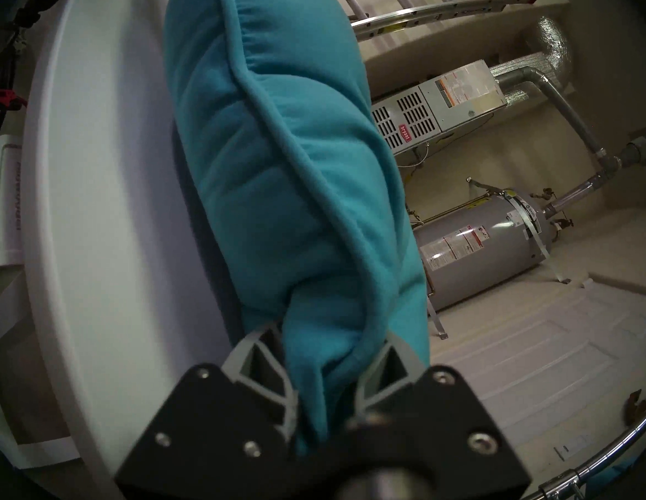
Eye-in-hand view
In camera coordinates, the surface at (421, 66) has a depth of 1.898 m.
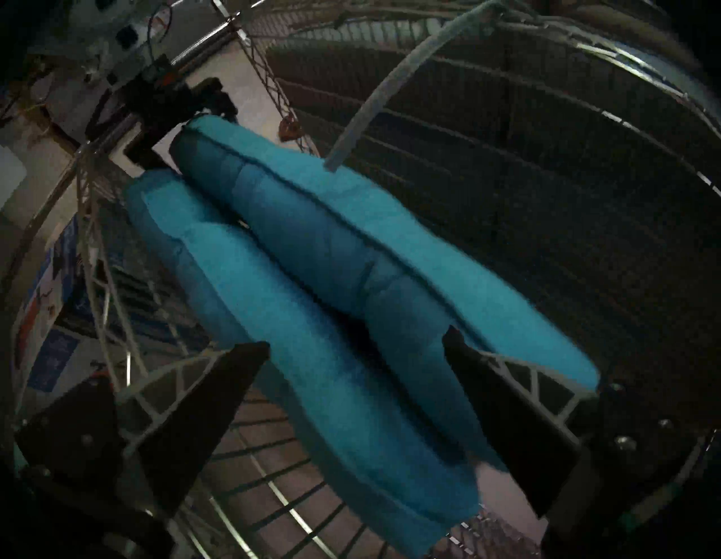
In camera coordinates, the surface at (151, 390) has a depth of 0.066 m.
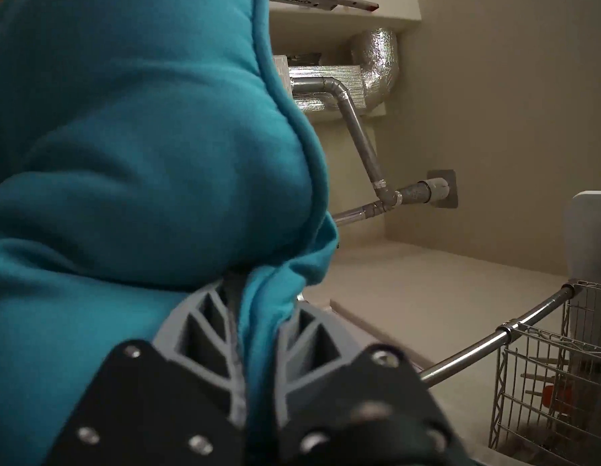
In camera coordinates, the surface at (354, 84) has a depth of 2.292 m.
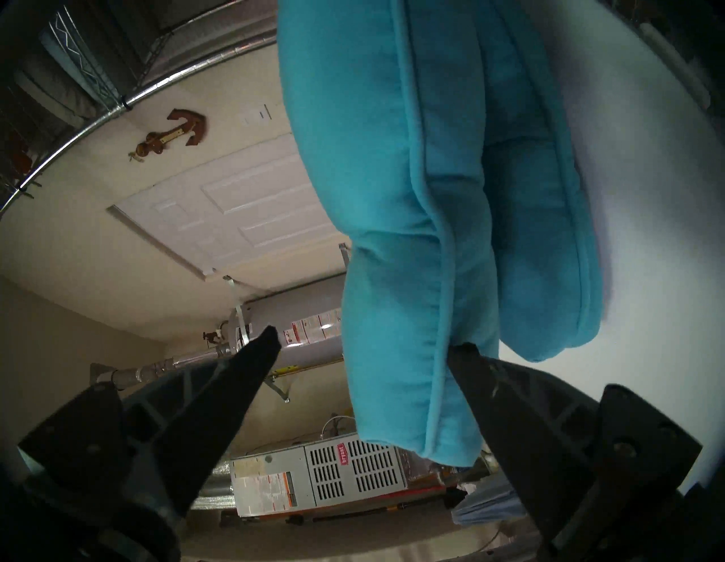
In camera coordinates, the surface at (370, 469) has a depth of 1.398 m.
